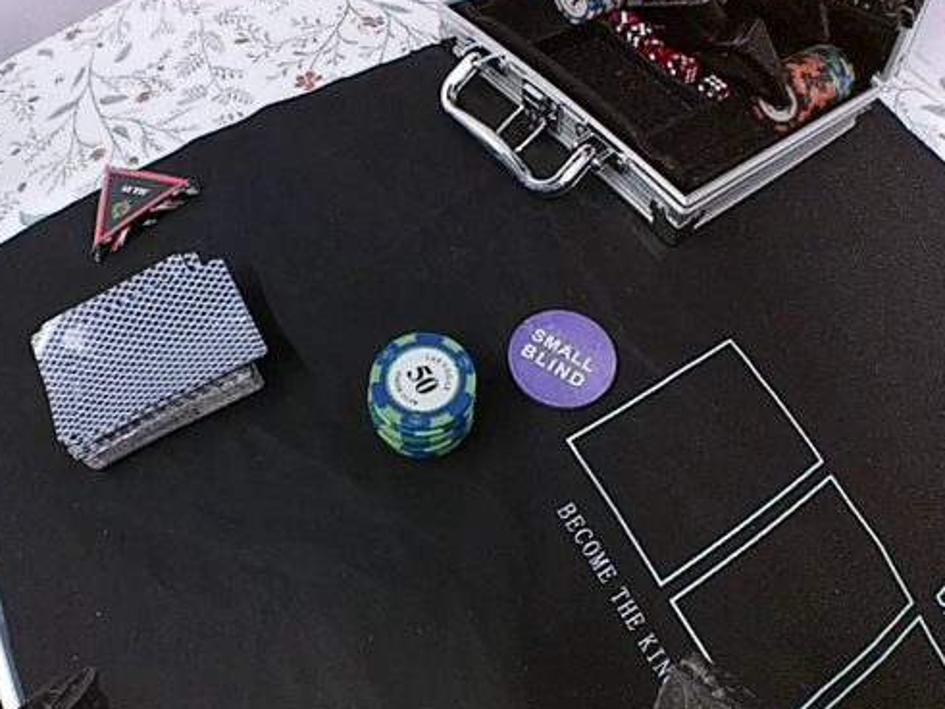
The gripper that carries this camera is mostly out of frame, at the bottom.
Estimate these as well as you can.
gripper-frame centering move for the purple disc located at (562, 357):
right 7.8 centimeters, then down 2.3 centimeters
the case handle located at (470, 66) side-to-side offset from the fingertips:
right 5.2 centimeters
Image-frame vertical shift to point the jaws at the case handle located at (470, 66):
up
